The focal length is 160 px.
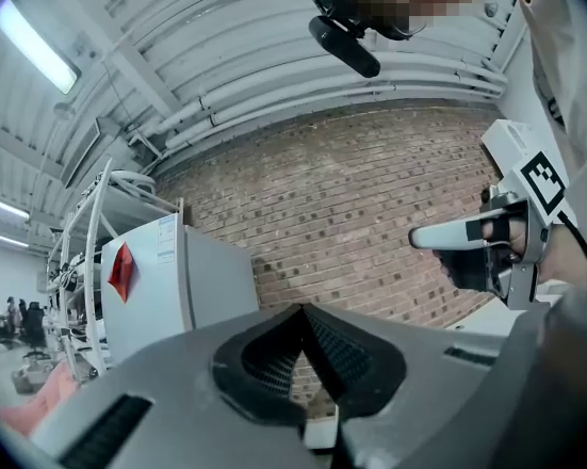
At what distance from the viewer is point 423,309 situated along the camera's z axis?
73.6 centimetres

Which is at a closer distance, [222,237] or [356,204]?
[356,204]

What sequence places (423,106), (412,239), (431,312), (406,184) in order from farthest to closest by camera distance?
1. (423,106)
2. (406,184)
3. (431,312)
4. (412,239)

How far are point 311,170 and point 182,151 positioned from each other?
135.7 centimetres

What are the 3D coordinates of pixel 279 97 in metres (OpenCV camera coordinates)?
(-0.107, -1.001, 0.953)

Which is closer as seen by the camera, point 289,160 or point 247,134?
point 289,160

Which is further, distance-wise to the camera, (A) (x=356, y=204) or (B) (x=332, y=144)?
(B) (x=332, y=144)

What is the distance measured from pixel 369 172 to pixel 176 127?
1.662 meters

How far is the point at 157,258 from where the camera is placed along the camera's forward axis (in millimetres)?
383

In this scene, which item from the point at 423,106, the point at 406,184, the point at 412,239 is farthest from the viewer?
the point at 423,106

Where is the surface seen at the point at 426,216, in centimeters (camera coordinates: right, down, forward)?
(83.8, -10.1, 83.7)

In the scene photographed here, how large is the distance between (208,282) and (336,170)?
97.4 centimetres

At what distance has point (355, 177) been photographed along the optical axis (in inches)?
38.46

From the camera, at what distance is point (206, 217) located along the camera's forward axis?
3.691 feet

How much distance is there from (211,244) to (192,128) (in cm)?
111.6

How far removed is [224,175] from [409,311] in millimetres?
1575

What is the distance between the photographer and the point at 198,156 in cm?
130.7

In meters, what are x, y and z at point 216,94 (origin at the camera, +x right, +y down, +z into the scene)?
(-0.539, -0.960, 0.828)

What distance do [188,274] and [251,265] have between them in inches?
19.53

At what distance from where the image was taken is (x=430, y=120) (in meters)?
0.957

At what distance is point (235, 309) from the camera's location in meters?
0.617

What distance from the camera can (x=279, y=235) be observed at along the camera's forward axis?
3.245 ft

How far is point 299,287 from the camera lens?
0.901 metres
